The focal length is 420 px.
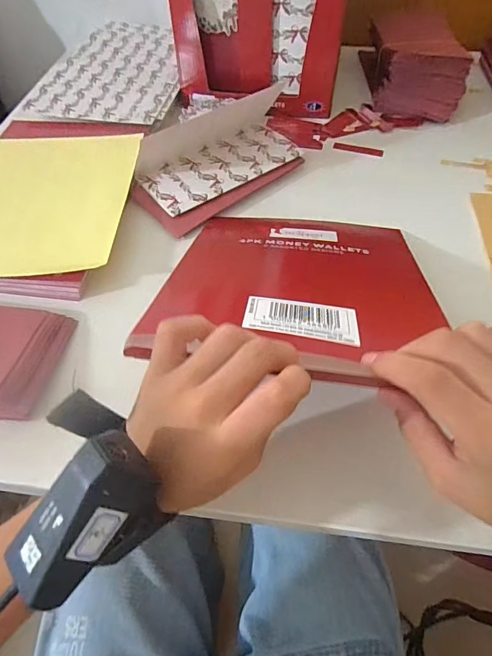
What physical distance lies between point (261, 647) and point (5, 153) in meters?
0.537

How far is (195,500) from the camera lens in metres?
0.206

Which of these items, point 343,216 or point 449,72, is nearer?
point 343,216

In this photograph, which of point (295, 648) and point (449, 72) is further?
point (449, 72)

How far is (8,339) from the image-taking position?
0.336 meters

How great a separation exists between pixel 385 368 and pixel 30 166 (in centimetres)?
43.3

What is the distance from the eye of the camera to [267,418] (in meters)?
0.179

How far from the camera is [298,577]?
0.346m

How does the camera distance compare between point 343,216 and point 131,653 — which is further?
point 343,216

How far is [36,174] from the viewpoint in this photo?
44.6cm

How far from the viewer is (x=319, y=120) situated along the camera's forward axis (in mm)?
547

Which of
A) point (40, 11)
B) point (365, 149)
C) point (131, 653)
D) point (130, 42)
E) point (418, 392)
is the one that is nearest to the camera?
point (418, 392)

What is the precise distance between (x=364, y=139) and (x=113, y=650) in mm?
575

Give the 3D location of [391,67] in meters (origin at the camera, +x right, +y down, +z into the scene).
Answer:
(0.180, -0.323, 0.519)

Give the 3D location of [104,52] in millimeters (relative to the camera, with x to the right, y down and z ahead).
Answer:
(-209, -408, 620)

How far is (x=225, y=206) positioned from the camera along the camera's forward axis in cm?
44.1

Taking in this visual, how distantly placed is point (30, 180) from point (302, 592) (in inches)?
18.56

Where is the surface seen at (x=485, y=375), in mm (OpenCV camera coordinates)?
(106, 21, 186)

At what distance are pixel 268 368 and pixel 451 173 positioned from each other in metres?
0.410

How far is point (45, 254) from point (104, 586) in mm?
293

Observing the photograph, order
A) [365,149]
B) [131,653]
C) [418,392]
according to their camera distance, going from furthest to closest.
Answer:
1. [365,149]
2. [131,653]
3. [418,392]

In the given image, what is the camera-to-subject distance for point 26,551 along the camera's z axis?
6.74 inches

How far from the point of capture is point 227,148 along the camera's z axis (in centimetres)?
48.5
